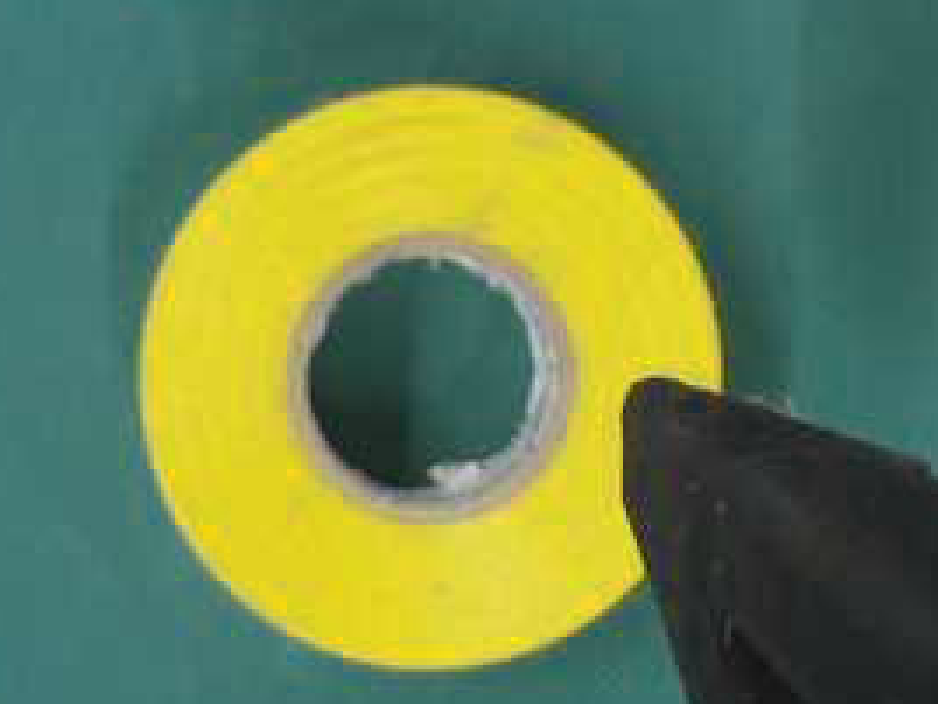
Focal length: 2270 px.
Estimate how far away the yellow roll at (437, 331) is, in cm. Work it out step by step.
Actual size ~ 7.2 cm
Opposite edges: (308, 639), (532, 106)
Apparent size = sqrt((532 - 308)**2 + (639 - 106)**2) = 578 px
Distance from the camera = focal length * actual size / apparent size = 2270 * 7.2 / 578 = 28.3 cm
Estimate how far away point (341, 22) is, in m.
0.29
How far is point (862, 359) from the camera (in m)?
0.30
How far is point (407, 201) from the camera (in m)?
0.28
